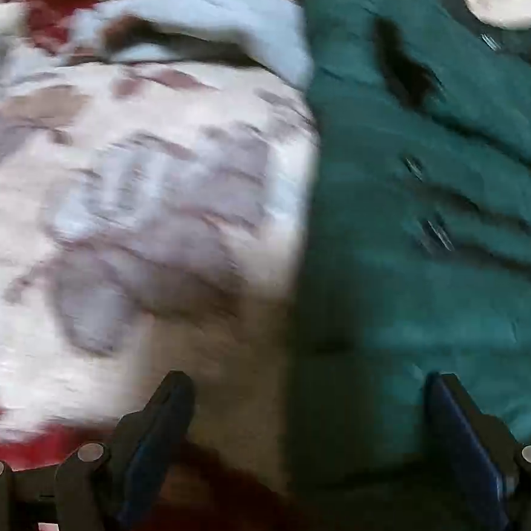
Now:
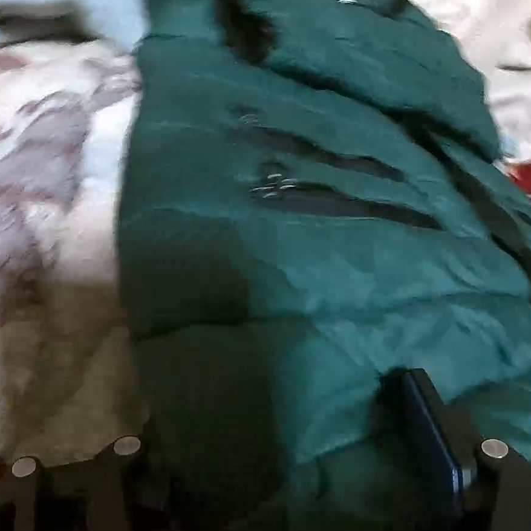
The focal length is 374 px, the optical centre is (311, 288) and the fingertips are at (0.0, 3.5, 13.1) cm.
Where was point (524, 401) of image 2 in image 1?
out of view
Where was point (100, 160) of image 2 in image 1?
[284, 194]
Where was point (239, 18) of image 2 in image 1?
[397, 63]
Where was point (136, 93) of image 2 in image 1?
[310, 132]
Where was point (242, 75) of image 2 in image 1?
[406, 124]
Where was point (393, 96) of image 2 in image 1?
out of view
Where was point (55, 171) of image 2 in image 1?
[246, 199]
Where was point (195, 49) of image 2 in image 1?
[361, 94]
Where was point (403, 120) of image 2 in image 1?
out of view
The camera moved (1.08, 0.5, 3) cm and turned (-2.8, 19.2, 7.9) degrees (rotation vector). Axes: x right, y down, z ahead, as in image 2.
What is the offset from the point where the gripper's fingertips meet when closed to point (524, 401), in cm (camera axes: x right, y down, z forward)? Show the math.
Same point in image 1: out of view, so can't triangulate
Depth ≈ 13.2 cm
Right of the camera ≈ 8.9 cm
Down from the camera ≈ 4.7 cm
Offset = (right, down, depth) - fingertips = (8.9, 4.7, 13.2) - (0.0, 3.5, 13.1) = (8.9, 1.2, 0.1) cm
If I closed now, would that point be between the fingertips? no
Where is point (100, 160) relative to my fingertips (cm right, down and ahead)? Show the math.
Same point in image 1: (284, 194)
Lens distortion: too large to triangulate
Depth ≈ 14.0 cm
Right of the camera ≈ -9.4 cm
Down from the camera ≈ -5.7 cm
Offset = (right, down, depth) - fingertips = (-9.4, -5.7, 14.0) - (0.0, 3.5, 13.1) = (-9.4, -9.2, 0.9) cm
If I closed now, would that point be between the fingertips? no
